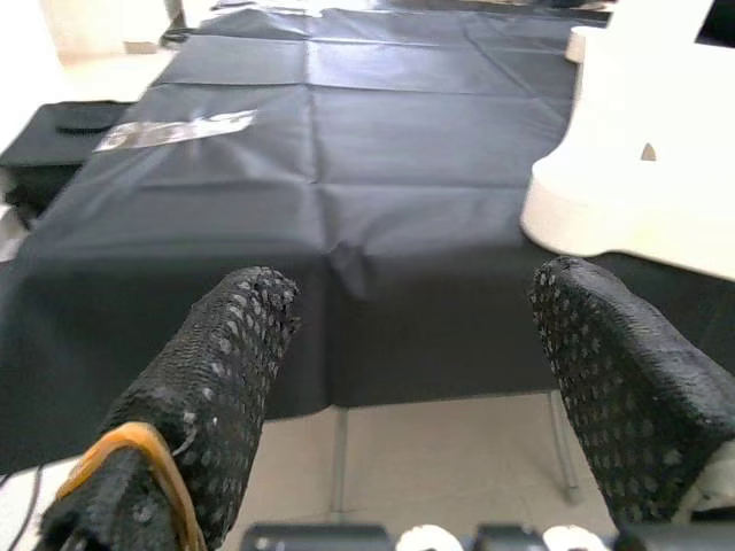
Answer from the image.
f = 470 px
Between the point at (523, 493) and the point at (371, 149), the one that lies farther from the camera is the point at (523, 493).
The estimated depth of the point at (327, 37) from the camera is 72.5 cm.
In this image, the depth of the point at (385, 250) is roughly 28.6 cm.
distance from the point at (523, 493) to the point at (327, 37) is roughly 81.8 cm
